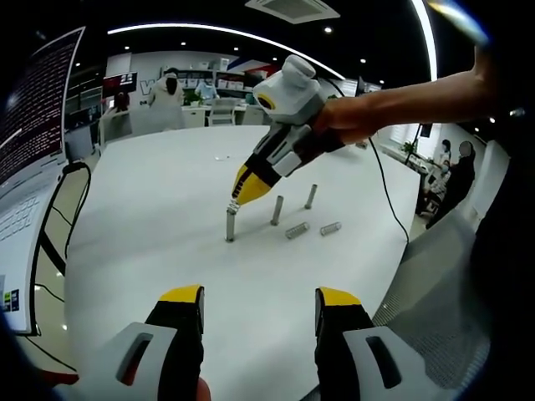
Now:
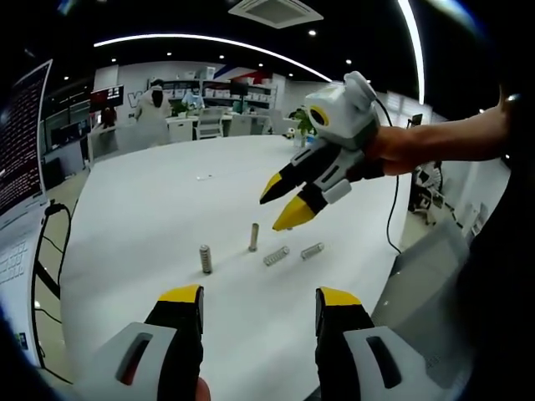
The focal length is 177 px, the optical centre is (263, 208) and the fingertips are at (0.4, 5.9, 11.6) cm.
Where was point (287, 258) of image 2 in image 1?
[307, 234]
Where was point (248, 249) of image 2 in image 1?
[270, 222]
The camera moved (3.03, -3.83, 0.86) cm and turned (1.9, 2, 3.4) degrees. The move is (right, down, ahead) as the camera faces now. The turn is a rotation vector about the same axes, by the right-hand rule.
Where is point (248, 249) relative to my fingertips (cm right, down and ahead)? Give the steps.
Match in image 1: (270, 222)
Lens distortion: small
Corrected for the turn = (270, 222) rotated by (-1.9, -2, -3.4) degrees = (265, 228)
Parallax in y = 228 - 249 = -21 px
Pixels from centre = 228 - 208 = 20 px
Depth = (focal length * move down - pixels from centre * move ahead) / parallax = (177 * (-3.83) - 20 * 0.86) / (-21) = (-677.91 - 17.2) / (-21) = -695.11 / (-21) = 33.1 cm
Right of the camera ~ -2.9 cm
Down from the camera ~ 7.8 cm
Offset = (right, down, depth) - fingertips = (-2.9, 7.8, 33.1) - (0.4, 5.9, 11.6) = (-3.3, 1.9, 21.5) cm
Between the fingers? no
